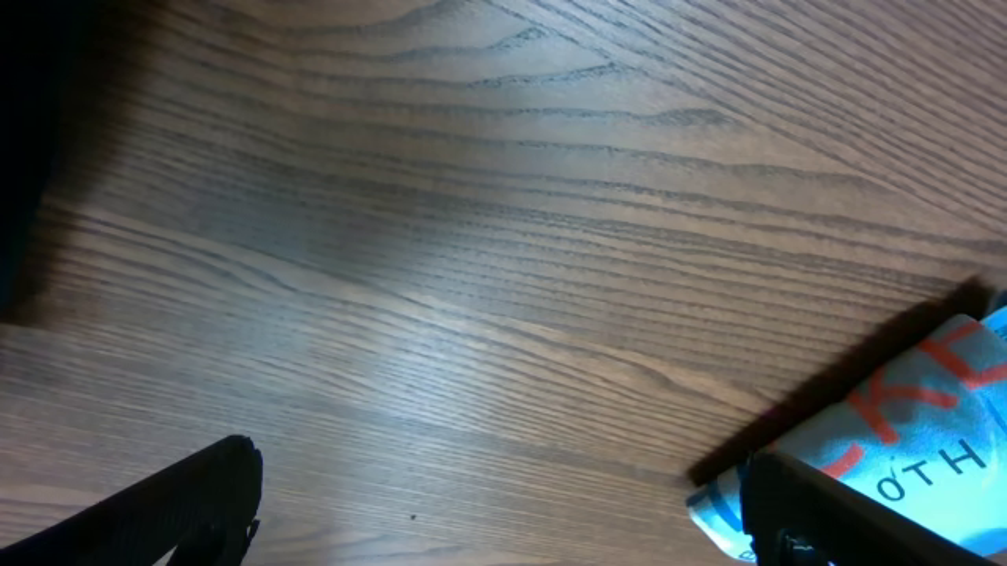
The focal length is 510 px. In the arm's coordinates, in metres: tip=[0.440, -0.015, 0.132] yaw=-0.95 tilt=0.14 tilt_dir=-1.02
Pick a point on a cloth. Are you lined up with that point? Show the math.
Cloth: pixel (907, 441)
Going straight down, the gripper lands at: (459, 218)
Gap right in the image ~ 0.220 m
Gap up in the image ~ -0.110 m
Image right, in the arm's axes = (cos(yaw), sin(yaw)) = (cos(-0.95), sin(-0.95)) = (0.582, -0.813)
Image up, in the arm's axes = (-sin(yaw), cos(yaw)) = (0.813, 0.582)
Move = gap right * image right + gap up * image up = 0.220 * (0.582, -0.813) + (-0.110) * (0.813, 0.582) = (0.039, -0.243) m
Goal = tip + move = (0.440, -0.015) + (0.039, -0.243) = (0.479, -0.258) m
Length of the move = sqrt(0.039**2 + (-0.243)**2) = 0.246 m
Lined up (within 0.02 m)? 0.246 >= 0.02, so no
